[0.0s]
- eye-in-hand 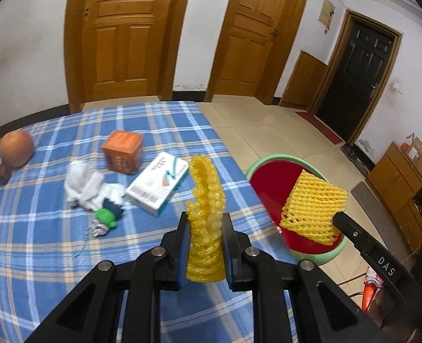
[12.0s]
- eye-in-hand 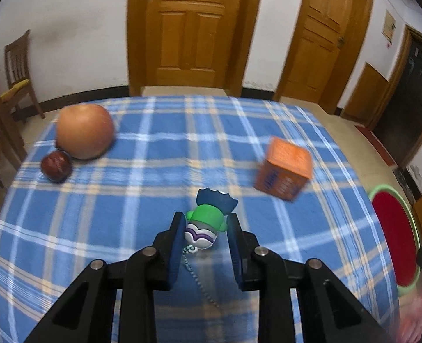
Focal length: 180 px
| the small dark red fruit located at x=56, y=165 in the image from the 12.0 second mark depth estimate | 14 centimeters |
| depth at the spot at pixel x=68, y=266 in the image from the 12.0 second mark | 10 centimeters |
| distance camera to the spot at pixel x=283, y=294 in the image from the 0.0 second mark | 5 centimeters |
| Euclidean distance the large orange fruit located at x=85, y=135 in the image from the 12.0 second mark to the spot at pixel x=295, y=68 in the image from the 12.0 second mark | 204 centimeters |
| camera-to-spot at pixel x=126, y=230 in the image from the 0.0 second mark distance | 18 centimeters |
